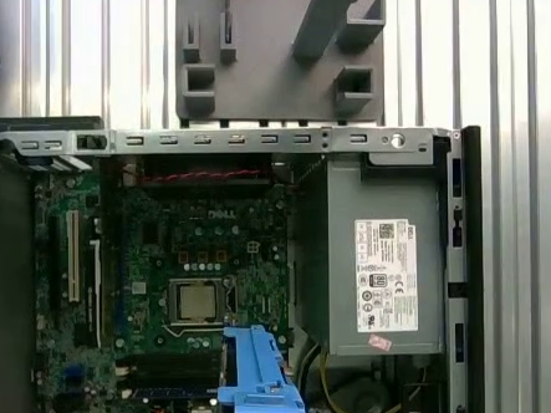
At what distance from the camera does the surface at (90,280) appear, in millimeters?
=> 389 mm, roughly.
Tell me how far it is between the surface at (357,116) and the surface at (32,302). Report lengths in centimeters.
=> I'd say 36.7 cm.
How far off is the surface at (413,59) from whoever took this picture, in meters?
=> I'd say 0.532 m.
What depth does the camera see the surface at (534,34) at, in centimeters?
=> That's 54.8 cm.
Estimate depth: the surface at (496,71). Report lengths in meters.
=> Estimated at 0.540 m.
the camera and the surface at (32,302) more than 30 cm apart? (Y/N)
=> Y
